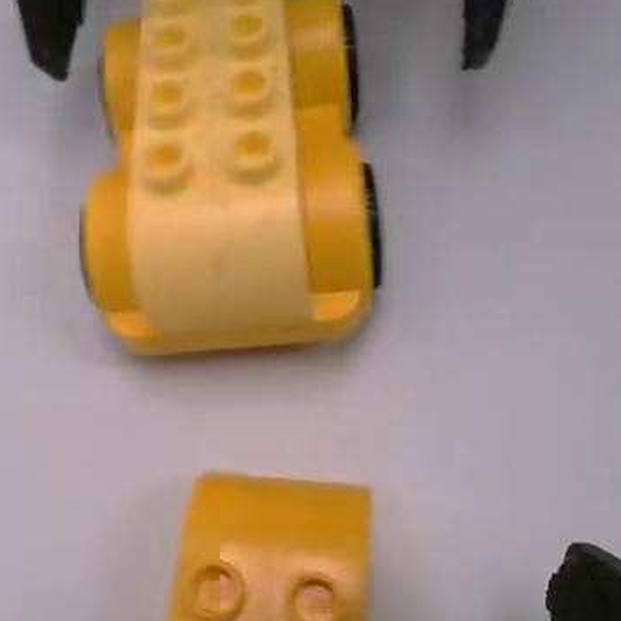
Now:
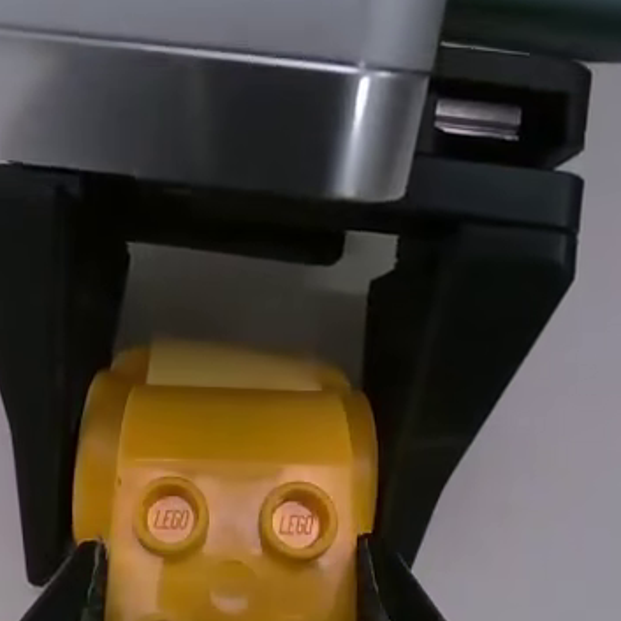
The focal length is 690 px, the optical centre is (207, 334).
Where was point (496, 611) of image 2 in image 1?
[472, 226]
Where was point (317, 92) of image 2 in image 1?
moved
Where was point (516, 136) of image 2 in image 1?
out of view
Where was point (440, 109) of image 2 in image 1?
out of view
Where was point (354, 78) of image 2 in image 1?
out of view
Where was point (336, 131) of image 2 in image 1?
out of view
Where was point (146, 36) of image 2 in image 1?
out of view
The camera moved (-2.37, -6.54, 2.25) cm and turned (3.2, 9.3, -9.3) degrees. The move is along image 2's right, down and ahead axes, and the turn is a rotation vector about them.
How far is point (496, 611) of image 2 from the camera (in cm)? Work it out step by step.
Match in image 1: (472, 226)
Lens distortion: small
Without the rotation = (472, 226) rotated by (-3.2, -9.3, 9.3) degrees = (359, 302)
Shift in y = 302 − 611 = -309 px
Pixels from centre = 302 − 334 = -32 px
Depth = (focal length × move down − pixels from centre × move ahead) ÷ shift = (690 × (-6.54) − (-32) × 2.25) ÷ (-309) = (-4512.6 − (-72)) ÷ (-309) = -4440.6 ÷ (-309) = 14.4 cm
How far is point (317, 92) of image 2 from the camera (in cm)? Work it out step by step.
Match in image 1: it moved, so can't triangulate
Depth by eye ≈ 6.4 cm
